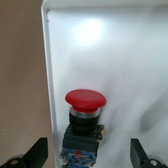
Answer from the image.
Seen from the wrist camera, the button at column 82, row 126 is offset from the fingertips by 1.1 cm left.
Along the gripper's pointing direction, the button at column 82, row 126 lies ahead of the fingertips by 1.6 cm.
